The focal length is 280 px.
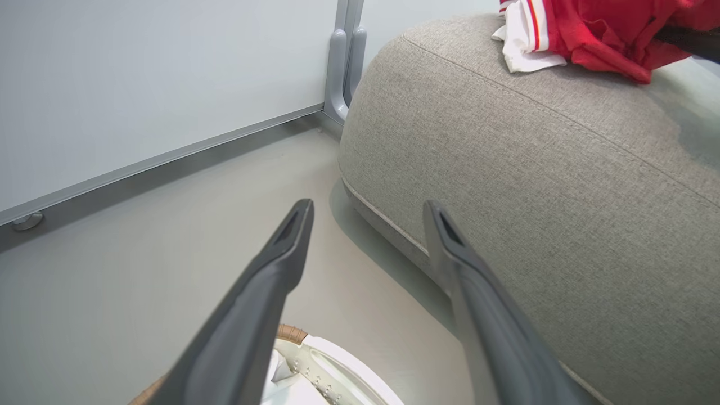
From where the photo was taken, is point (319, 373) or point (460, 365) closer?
point (319, 373)

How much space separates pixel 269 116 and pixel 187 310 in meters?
0.372

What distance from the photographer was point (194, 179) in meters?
0.505

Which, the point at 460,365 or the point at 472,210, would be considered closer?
the point at 472,210

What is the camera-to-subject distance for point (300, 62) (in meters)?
0.529

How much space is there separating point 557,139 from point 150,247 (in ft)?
1.725

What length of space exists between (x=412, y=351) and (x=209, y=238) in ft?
1.147

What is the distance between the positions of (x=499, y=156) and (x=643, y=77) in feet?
0.497

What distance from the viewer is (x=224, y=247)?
42.4cm

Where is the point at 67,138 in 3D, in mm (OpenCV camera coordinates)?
(-369, -67, 324)

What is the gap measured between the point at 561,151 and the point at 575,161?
0.55 inches

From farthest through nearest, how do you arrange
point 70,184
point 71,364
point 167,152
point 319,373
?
point 167,152
point 70,184
point 71,364
point 319,373

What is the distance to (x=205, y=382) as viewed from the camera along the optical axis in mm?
50

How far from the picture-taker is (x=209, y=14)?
14.37 inches

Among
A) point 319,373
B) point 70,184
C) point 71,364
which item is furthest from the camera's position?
point 70,184

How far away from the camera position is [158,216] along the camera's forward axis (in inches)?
17.17

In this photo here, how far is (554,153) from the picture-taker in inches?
9.06

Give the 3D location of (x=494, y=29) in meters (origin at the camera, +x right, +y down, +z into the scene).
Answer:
(0.148, -0.182, 0.302)

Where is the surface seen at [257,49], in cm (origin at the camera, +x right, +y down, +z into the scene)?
(-17.2, -23.6, 44.9)

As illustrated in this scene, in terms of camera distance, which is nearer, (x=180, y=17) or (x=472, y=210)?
(x=472, y=210)

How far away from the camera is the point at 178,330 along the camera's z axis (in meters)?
0.334

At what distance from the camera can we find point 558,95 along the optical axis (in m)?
0.239

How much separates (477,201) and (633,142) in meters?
0.131
